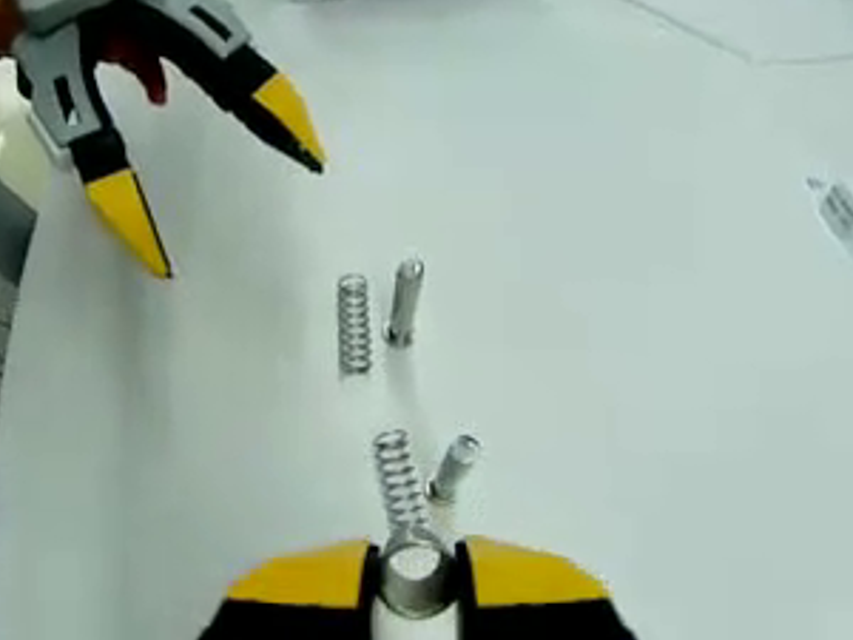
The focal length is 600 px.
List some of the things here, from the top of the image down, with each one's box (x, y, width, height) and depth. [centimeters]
metal coil spring: [336, 273, 36, 102]; 30.2 cm
metal coil spring: [372, 430, 60, 105]; 25.3 cm

